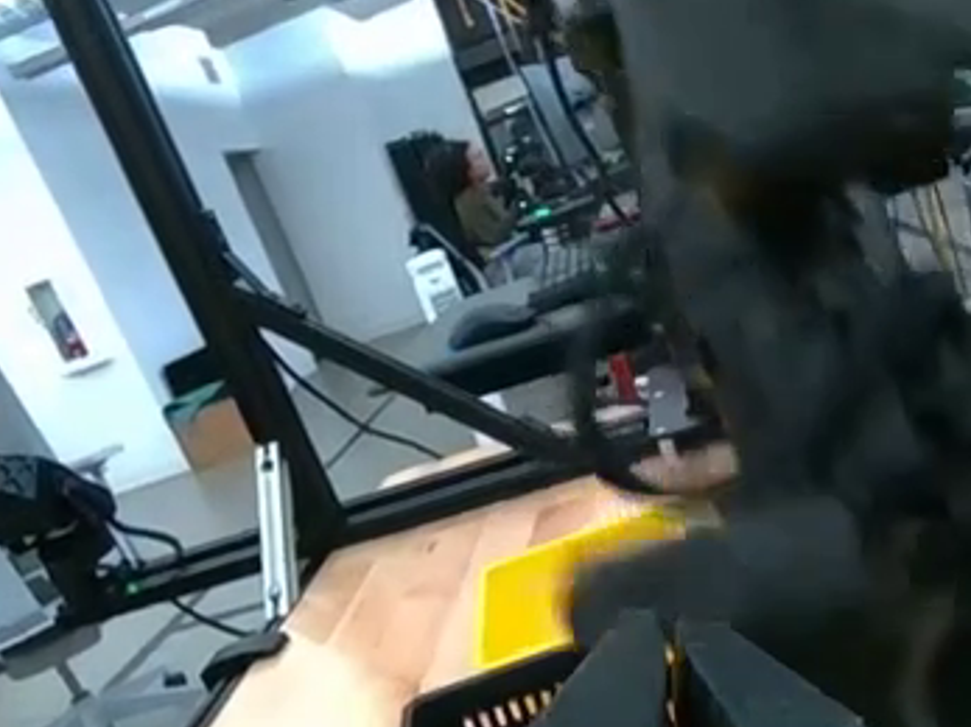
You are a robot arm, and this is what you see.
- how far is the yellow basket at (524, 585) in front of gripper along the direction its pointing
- 36 centimetres more.
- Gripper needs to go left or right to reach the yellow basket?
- Left, as far as I can tell.
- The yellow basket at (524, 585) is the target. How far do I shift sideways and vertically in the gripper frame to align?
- Move the gripper 5 centimetres to the left and 18 centimetres down.
